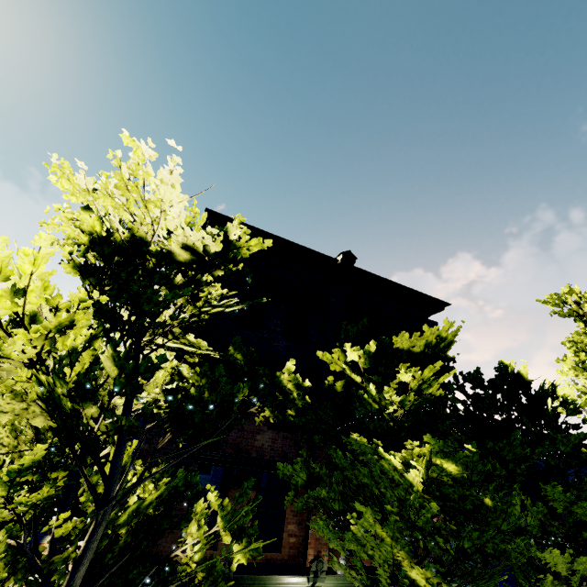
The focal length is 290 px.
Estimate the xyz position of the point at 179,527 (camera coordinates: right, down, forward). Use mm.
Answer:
(-1916, 3933, 4926)

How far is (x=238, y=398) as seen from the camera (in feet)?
18.5

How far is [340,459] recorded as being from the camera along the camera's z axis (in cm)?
643

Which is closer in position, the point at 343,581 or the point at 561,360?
the point at 343,581

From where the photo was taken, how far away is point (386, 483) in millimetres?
5621

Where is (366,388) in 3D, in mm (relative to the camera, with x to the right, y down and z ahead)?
(1689, 2198, 6797)

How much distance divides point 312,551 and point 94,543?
6741 mm

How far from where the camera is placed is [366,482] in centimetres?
605

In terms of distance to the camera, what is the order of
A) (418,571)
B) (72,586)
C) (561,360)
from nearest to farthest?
1. (72,586)
2. (418,571)
3. (561,360)

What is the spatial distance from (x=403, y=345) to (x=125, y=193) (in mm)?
6526

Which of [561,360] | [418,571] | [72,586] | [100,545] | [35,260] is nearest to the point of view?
[35,260]

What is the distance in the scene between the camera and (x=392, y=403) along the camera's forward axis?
21.2ft

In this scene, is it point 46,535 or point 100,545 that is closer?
point 100,545

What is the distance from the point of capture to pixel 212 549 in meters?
7.62

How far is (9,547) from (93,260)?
5.38 m

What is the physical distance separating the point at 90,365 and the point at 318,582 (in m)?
8.58

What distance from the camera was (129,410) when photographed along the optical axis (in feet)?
14.7

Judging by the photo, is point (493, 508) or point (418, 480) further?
point (493, 508)

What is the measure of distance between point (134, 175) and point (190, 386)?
11.7ft

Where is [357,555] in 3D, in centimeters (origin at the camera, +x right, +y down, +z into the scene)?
(123, 506, 567)

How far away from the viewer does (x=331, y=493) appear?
21.6 ft

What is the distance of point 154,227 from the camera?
13.8 feet

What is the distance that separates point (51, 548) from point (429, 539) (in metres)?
6.28
